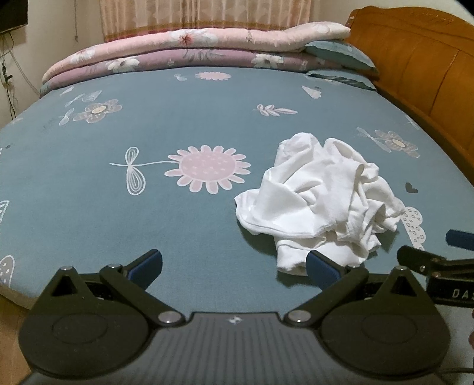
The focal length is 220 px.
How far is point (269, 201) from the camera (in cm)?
26.9
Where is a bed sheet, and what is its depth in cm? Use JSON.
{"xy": [118, 225], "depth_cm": 27.8}
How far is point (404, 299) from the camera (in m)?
0.056
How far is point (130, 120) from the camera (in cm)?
49.7
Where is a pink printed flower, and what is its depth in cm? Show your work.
Location: (209, 169)
Edges: (178, 166), (249, 173)
Size in the image = sqrt((249 - 178)**2 + (173 - 166)**2) = 71 px
True size ~ 12.2 cm
Distance = focal length * true size / size in the image = 220 * 12.2 / 71 = 37.8 cm
